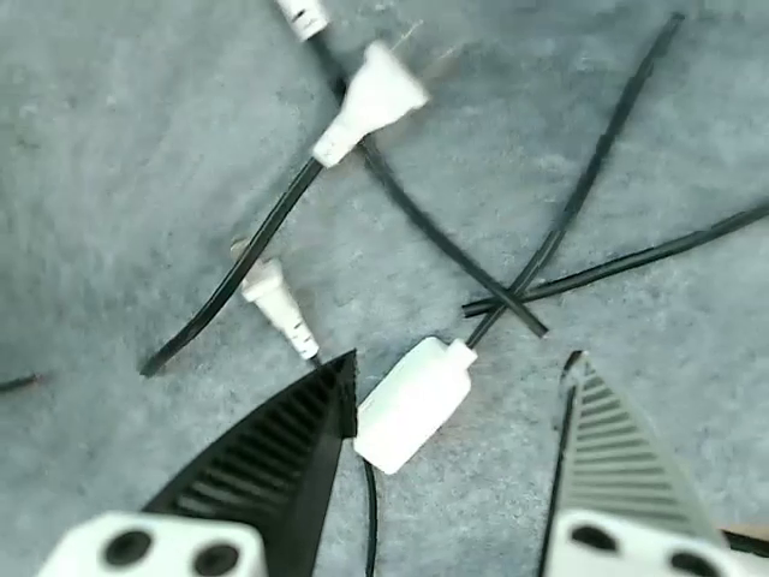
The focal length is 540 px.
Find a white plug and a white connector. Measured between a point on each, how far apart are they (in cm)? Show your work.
White plug: at (382, 93), depth ≈ 17.4 cm
White connector: at (305, 23), depth ≈ 17.2 cm
Gap in the image plane ≈ 3.2 cm
Depth gap = 17.4 - 17.2 = 0.2 cm
Total distance = sqrt(gap in the image plane^2 + depth gap^2) = sqrt(3.2^2 + 0.2^2) = 3.2 cm
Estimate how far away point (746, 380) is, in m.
0.218
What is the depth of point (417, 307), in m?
0.212
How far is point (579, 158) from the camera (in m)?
0.187
